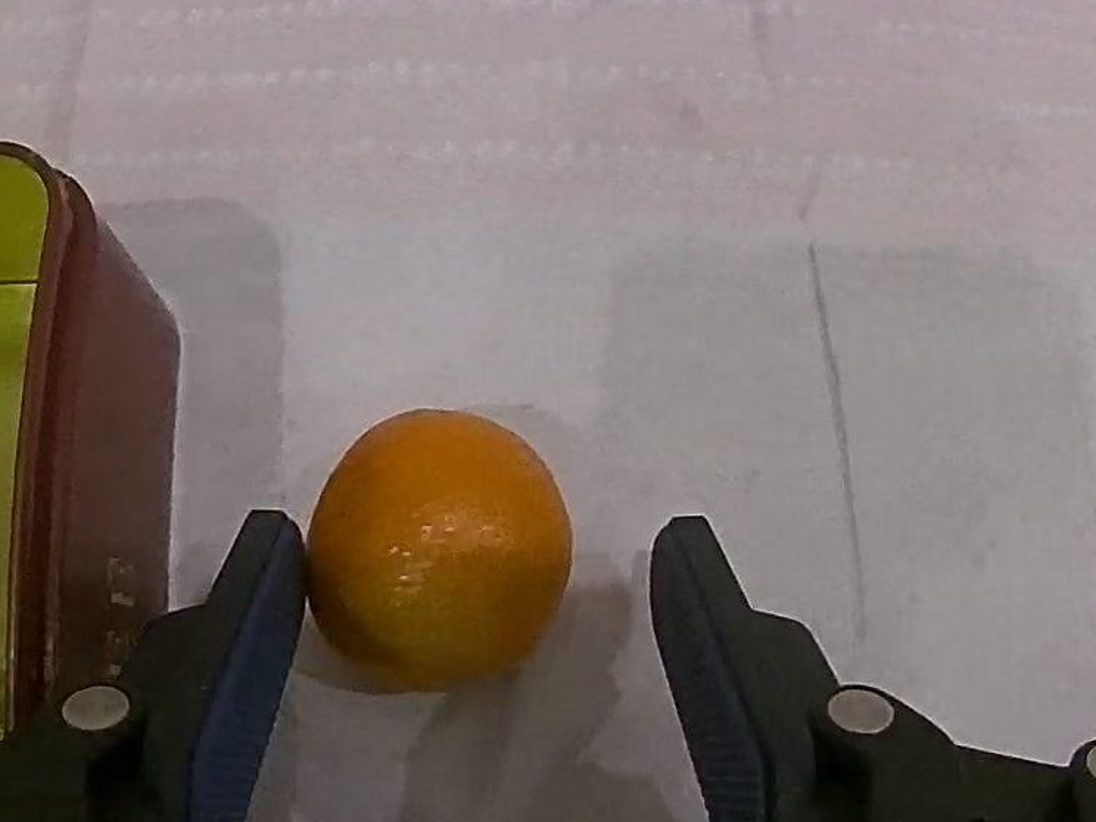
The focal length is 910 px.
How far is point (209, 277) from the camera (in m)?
0.160
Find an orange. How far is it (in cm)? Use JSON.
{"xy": [439, 547], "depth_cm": 11.0}
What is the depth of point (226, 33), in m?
0.184
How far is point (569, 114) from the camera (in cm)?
17.3
